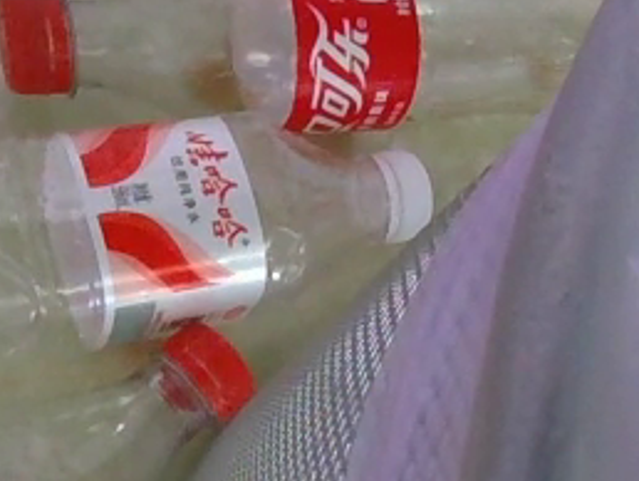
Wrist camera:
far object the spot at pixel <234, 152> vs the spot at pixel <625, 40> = the spot at pixel <234, 152>
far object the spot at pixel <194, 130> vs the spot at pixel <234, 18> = the spot at pixel <234, 18>
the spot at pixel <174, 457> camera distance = 33.0 centimeters
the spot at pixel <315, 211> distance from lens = 33.2 centimeters
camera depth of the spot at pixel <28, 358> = 32.6 centimeters
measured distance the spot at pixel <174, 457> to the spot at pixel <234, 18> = 15.5 centimeters
